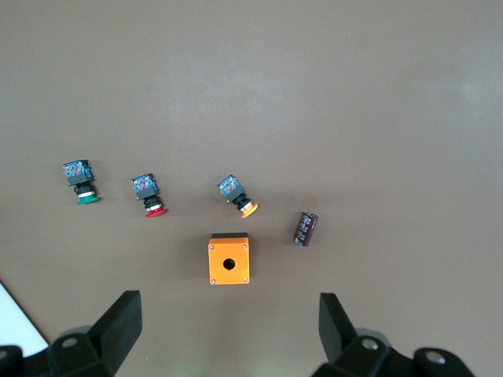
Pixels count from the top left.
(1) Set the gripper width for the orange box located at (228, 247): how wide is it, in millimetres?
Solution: 72 millimetres
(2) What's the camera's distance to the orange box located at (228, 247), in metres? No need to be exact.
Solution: 0.54 metres
